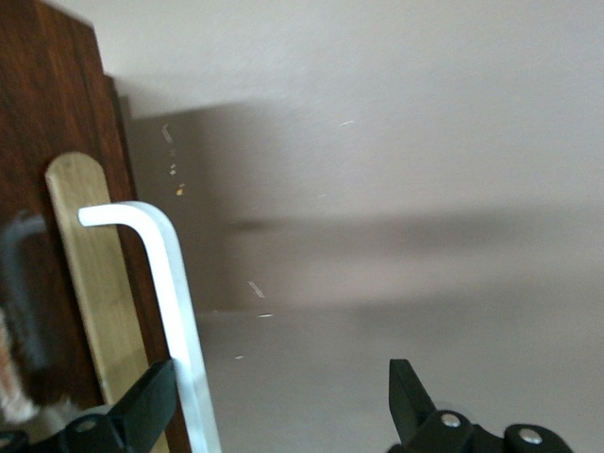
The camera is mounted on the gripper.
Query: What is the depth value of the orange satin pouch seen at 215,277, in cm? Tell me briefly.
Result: This photo doesn't show any orange satin pouch.
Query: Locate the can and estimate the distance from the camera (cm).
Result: I can't tell, because I don't see any can.
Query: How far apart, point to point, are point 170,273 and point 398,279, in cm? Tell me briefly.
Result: Point 170,273 and point 398,279 sit about 19.4 centimetres from each other.
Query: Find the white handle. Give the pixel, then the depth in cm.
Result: 175,301, 14.5 centimetres
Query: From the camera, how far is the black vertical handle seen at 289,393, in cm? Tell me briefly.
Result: This image doesn't seem to have a black vertical handle in it.
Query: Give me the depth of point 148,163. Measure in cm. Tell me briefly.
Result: Seen from the camera, point 148,163 lies at a depth of 29.6 centimetres.
